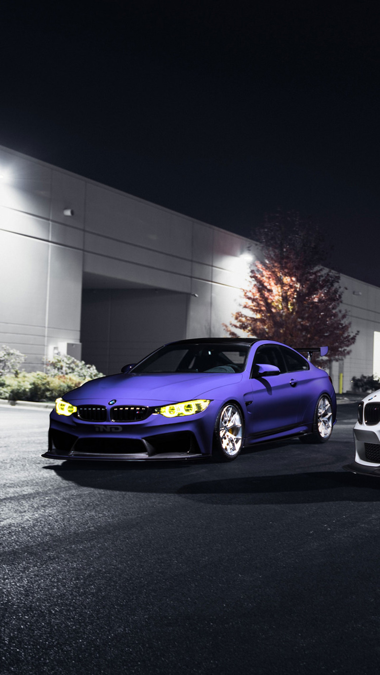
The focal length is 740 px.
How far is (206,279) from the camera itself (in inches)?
1336

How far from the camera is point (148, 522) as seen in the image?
560 cm

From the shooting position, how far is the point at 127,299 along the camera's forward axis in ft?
113

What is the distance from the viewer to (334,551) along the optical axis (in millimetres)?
4848

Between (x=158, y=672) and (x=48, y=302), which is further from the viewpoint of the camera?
(x=48, y=302)

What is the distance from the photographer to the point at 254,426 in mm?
8984

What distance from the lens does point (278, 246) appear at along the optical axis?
32.0 metres

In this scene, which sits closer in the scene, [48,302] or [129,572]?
[129,572]

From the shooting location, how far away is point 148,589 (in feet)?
13.1

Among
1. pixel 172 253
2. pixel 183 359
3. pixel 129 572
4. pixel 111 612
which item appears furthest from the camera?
pixel 172 253

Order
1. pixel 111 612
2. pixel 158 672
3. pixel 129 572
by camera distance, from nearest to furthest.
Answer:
pixel 158 672, pixel 111 612, pixel 129 572

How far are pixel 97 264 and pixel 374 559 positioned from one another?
24676 millimetres

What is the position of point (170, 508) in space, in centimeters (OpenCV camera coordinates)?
(-16, 141, 609)

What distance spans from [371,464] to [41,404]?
13.1 metres

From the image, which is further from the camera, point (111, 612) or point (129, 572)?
point (129, 572)

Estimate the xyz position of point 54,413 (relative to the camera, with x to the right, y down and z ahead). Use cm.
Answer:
(-151, 85, 817)

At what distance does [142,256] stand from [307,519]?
2541cm

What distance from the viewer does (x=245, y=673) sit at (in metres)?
2.95

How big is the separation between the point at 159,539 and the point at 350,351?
26.2 metres

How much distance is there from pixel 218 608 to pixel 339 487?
3625 mm

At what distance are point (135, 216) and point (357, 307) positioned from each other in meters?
22.6

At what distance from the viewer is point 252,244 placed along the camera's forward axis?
3688 centimetres

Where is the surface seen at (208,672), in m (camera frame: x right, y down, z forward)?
(0.07, 1.34, 2.96)
